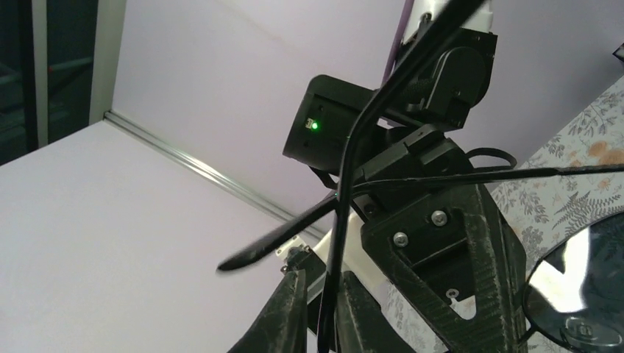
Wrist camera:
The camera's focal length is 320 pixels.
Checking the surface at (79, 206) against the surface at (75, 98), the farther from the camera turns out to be the surface at (75, 98).
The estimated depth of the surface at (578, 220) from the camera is 47.7 cm.
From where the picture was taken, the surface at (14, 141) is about 196.6 cm away.
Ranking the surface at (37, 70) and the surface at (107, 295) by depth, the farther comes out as the surface at (37, 70).
